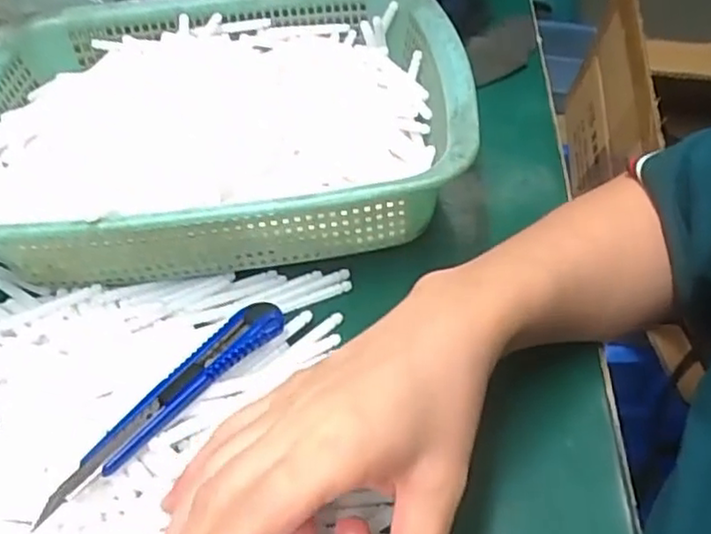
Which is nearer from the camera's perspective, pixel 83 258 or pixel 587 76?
pixel 83 258

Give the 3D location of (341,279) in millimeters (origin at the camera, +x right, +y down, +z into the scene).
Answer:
(-7, 7, 394)

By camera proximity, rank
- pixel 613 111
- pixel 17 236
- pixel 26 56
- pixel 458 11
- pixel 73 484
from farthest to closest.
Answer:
pixel 613 111
pixel 458 11
pixel 26 56
pixel 17 236
pixel 73 484

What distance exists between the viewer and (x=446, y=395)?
24.9 cm

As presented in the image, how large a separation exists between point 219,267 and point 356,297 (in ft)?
0.264

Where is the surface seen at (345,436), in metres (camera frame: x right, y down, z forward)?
(-0.003, 0.057, 0.229)

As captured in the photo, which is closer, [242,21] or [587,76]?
[242,21]

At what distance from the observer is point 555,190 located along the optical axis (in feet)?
2.006

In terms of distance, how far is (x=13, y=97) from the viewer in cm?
43.9

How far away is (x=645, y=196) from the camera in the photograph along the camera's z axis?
333mm

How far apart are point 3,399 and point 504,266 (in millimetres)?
256

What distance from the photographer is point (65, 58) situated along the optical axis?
474mm

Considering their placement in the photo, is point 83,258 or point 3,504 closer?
point 3,504

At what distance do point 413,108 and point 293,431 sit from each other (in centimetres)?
24.7

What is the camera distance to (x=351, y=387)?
247 mm

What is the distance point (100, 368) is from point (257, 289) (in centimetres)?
9.2

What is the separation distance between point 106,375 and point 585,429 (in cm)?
24.6

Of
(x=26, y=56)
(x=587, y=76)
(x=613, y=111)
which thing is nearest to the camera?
(x=26, y=56)

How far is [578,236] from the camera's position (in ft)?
1.050

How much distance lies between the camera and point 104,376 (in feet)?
1.180

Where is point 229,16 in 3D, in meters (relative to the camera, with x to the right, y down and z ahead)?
(-0.089, -0.178, 0.480)

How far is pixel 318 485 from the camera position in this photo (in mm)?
222

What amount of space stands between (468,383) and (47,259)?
0.241 metres
